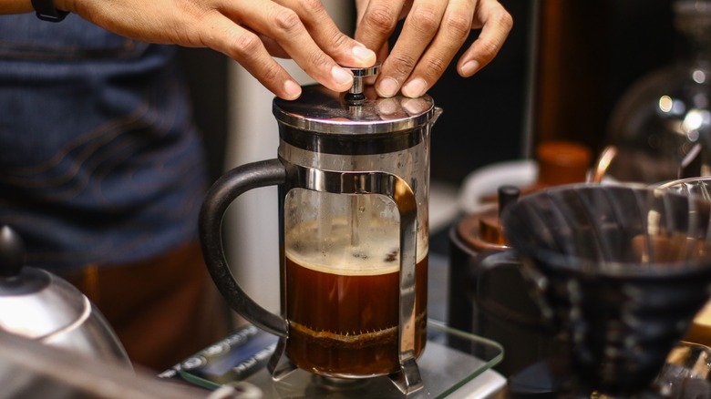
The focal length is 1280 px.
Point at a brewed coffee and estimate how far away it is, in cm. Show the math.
Location: (347, 308)
Opposite edges: (289, 235), (396, 370)
Apparent size = √((396 − 289)² + (370 − 235)²) = 172 px
True size ≈ 10.7 cm
Depth = focal length × true size / apparent size = 1280 × 10.7 / 172 = 79.6 cm
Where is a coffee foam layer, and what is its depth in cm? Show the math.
Location: (346, 248)
Opposite edges: (286, 246), (425, 251)
Apparent size = √((425 − 286)² + (251 − 246)²) = 139 px
True size ≈ 8.5 cm
Depth = focal length × true size / apparent size = 1280 × 8.5 / 139 = 78.3 cm
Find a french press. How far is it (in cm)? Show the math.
Location: (342, 232)
Opposite edges: (339, 377), (353, 68)
Apparent size = √((353 − 339)² + (377 − 68)²) = 309 px
True size ≈ 19.0 cm
Depth = focal length × true size / apparent size = 1280 × 19.0 / 309 = 78.7 cm
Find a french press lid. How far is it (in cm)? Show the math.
Location: (351, 118)
Opposite edges: (276, 118), (433, 117)
Apparent size = √((433 − 276)² + (118 − 117)²) = 157 px
True size ≈ 9.4 cm
Depth = focal length × true size / apparent size = 1280 × 9.4 / 157 = 76.6 cm
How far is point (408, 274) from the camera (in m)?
0.786
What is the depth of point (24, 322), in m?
0.725
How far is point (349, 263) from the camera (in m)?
0.783
